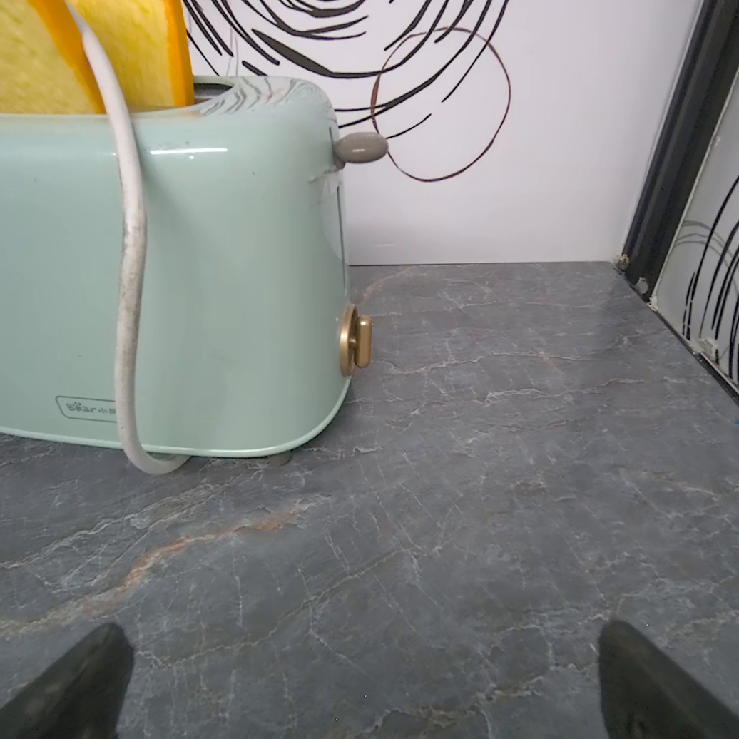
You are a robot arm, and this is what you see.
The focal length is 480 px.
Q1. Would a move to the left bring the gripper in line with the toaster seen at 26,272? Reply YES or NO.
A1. YES

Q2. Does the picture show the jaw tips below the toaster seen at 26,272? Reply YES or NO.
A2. YES

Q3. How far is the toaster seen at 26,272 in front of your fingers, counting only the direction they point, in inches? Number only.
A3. 5.3

